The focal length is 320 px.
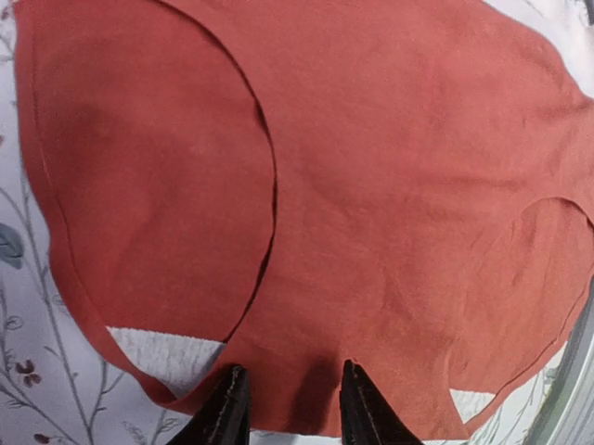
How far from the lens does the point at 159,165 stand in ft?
0.285

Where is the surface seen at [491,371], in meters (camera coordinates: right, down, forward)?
(0.094, 0.073, 0.119)

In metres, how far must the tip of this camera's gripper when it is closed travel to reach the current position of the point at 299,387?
0.007

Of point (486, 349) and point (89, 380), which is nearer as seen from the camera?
point (89, 380)

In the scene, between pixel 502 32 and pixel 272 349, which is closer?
pixel 272 349

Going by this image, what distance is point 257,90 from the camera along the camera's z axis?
0.091m

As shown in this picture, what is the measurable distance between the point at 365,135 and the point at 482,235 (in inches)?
2.52

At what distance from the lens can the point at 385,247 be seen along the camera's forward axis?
10.2cm

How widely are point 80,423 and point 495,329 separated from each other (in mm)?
177

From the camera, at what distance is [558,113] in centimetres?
12.7

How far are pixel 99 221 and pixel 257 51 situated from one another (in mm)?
72

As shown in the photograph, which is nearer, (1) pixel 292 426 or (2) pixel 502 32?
(1) pixel 292 426

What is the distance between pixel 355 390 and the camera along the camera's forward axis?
7.8cm

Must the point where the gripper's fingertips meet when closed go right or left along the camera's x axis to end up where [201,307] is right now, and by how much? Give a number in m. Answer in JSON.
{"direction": "left", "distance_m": 0.028}

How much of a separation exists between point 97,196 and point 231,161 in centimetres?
4.3

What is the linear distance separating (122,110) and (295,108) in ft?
0.179

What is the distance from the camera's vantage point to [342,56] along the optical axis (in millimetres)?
98

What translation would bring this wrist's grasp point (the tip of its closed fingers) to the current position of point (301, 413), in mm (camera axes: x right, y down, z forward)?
(2, 17, 3)

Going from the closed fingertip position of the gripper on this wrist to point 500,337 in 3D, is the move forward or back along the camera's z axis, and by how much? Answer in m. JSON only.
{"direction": "forward", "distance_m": 0.025}

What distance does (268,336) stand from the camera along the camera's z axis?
9.5 centimetres

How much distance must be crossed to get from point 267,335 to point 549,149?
16.1 centimetres

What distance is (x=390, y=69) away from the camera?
0.334 feet

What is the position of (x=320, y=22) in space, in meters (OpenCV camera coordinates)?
(0.009, -0.069, 0.096)

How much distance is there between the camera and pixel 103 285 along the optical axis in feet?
0.278

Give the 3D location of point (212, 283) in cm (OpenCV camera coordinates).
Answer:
(-2.5, 1.9, 9.1)
